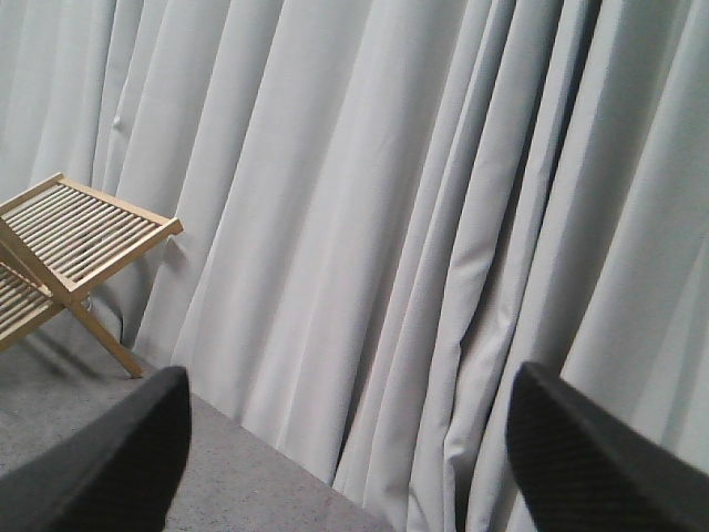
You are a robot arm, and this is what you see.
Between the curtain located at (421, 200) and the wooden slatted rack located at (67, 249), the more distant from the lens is the wooden slatted rack.
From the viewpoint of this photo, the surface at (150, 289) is 1029 mm away.
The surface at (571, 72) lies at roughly 607 mm from the camera.
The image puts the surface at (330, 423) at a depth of 756 mm.
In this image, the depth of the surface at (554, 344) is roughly 595 mm.
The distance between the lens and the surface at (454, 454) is 616 mm.
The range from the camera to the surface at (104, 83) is 1184 mm.
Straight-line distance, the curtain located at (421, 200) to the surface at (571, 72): 219 mm.
